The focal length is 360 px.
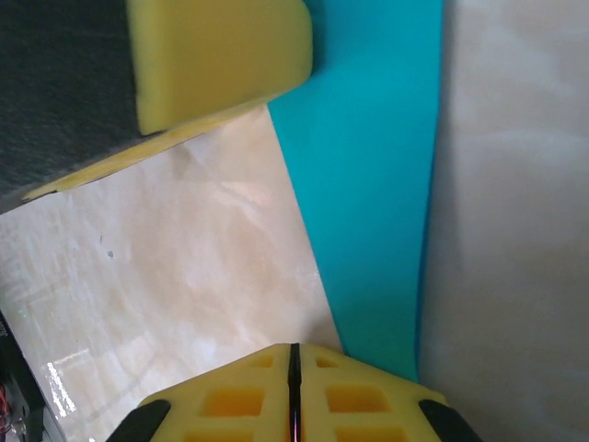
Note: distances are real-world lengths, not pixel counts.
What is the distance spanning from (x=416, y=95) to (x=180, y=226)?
0.087 meters

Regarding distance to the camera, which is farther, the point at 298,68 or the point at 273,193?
the point at 273,193

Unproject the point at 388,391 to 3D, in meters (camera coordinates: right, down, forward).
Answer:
(0.018, 0.031, 0.067)

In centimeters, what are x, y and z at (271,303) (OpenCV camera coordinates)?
(-0.7, 2.2, 10.1)

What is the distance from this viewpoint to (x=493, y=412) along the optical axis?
0.067m

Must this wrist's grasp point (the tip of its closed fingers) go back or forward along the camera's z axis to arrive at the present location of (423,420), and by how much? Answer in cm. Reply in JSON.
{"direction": "back", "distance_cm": 3.5}

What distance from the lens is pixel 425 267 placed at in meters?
0.071

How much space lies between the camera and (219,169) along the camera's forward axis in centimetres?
10.6

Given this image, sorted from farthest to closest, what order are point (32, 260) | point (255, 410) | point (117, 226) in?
1. point (32, 260)
2. point (117, 226)
3. point (255, 410)

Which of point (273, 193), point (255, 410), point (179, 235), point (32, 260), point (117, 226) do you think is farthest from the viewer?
point (32, 260)

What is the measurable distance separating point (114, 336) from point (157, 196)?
8.5cm

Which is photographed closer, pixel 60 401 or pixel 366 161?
pixel 366 161

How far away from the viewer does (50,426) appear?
279 millimetres

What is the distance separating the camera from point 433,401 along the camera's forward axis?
63mm

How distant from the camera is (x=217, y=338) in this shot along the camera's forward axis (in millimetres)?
119

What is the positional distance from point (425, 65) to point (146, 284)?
4.97 inches

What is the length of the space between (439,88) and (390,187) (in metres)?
0.020

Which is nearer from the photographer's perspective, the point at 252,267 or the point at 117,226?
the point at 252,267

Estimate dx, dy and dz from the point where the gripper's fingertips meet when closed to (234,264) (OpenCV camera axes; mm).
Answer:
(-19, -23, 15)

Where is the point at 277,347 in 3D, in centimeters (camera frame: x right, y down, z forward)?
(-0.4, 2.9, 8.6)

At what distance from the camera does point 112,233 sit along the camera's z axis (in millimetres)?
157

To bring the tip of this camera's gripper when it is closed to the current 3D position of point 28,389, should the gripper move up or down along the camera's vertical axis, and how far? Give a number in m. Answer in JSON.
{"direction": "down", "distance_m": 0.095}

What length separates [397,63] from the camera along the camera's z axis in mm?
68

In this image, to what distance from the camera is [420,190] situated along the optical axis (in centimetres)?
6.9

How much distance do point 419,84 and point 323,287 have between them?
49mm

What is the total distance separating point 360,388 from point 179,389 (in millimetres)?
35

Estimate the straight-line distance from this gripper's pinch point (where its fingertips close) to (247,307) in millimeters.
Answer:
23
